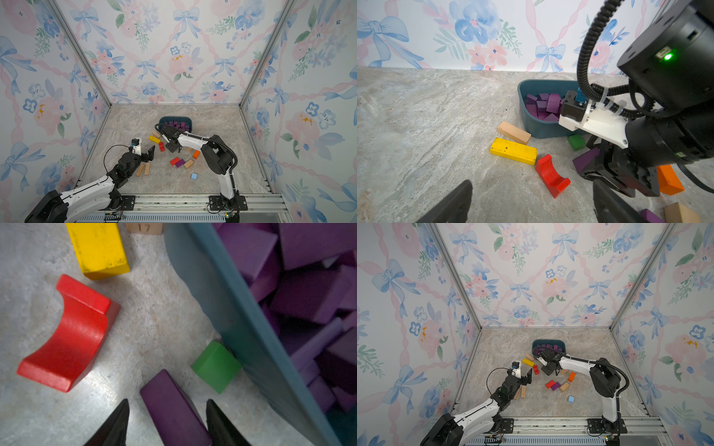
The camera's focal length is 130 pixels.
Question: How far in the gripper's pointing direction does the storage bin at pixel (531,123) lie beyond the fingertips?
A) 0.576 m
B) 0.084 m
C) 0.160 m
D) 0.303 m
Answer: C

